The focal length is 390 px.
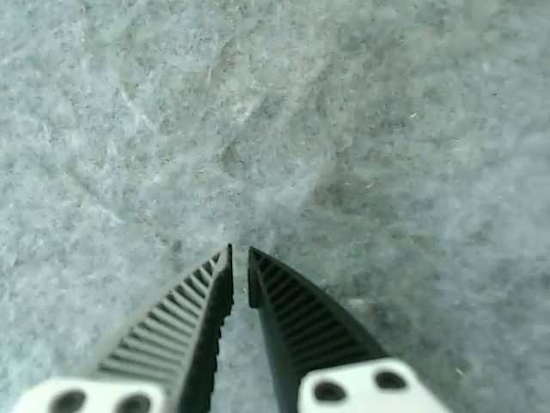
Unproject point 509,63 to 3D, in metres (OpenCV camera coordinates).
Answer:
(0.089, -0.055, 0.147)

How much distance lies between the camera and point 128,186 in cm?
15.6

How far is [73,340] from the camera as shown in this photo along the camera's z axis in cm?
14.7

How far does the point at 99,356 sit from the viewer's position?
85 millimetres

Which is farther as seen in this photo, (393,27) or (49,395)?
(393,27)

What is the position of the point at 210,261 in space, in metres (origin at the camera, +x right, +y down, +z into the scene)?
(-0.019, 0.016, 0.120)

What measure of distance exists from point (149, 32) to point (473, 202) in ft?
0.49

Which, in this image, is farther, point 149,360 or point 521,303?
point 521,303

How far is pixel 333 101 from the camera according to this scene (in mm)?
153

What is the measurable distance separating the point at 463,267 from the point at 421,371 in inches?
1.49

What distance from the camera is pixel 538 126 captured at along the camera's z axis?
14.0cm

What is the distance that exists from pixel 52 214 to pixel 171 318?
0.303ft

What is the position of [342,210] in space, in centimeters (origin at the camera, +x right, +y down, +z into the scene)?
(2.5, 0.0, 14.3)

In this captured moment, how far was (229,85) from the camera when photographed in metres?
0.16

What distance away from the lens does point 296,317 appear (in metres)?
0.10

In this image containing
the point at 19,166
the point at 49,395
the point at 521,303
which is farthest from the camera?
the point at 19,166

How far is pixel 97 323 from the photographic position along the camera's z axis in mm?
147

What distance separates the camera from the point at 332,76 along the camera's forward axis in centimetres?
15.5

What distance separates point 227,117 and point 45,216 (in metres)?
0.08

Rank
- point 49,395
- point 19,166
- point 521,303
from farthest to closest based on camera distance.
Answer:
1. point 19,166
2. point 521,303
3. point 49,395

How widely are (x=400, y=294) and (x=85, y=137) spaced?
14.0cm

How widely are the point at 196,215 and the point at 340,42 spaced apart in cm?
9.0

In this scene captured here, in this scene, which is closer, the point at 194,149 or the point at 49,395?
the point at 49,395
